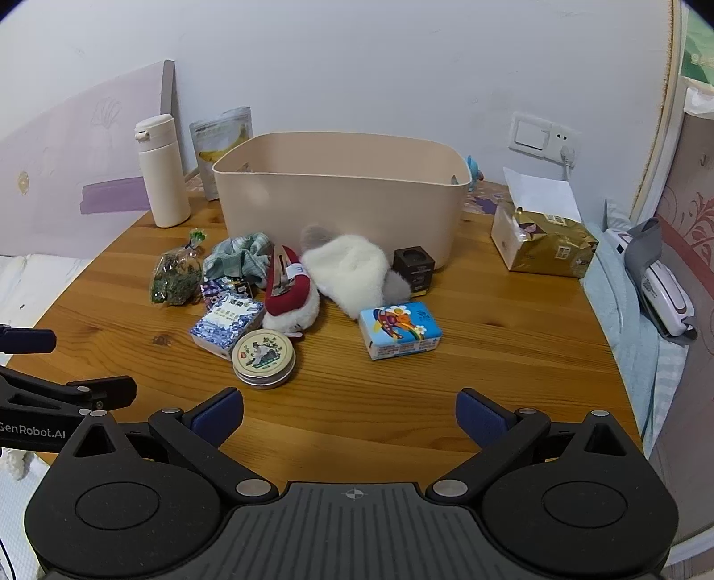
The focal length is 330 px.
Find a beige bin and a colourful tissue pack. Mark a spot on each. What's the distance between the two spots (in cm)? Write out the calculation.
Beige bin: at (388, 190), depth ≈ 30.8 cm
Colourful tissue pack: at (405, 329), depth ≈ 29.3 cm
Gap in the image plane ≈ 13.5 cm
Depth gap = 30.8 − 29.3 = 1.5 cm
Total distance = √(gap in the image plane² + depth gap²) = √(13.5² + 1.5²) = 13.6 cm
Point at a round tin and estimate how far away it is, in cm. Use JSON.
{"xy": [263, 357], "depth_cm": 26.7}
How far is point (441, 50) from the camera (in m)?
0.50
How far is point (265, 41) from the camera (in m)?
0.52
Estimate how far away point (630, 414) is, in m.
0.24
